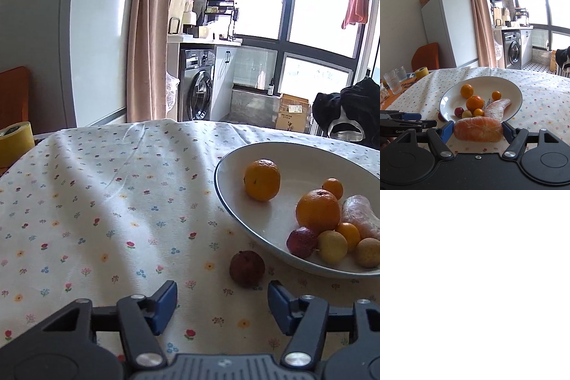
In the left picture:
Operator: Which is more close to camera, the white plate located at (x=236, y=162) or the dark red fruit located at (x=247, y=269)? Answer in a sentence.
Robot: The closer one is the dark red fruit.
Operator: Measure the width of the dark red fruit located at (x=247, y=269) from the image. Tell me briefly.
Robot: 2.6 cm
Operator: For this image, determine the depth of the dark garment located at (x=359, y=107). Answer in a sentence.
Robot: The dark garment located at (x=359, y=107) sits about 95.7 cm away.
Operator: What's the depth to the yellow tape roll located at (x=12, y=143)? Tell me briefly.
Robot: Around 27.6 cm.
Operator: Estimate the true distance between the white plate located at (x=236, y=162) and the dark garment located at (x=359, y=107). Tell me briefly.
Robot: Best guess: 104.6 cm.
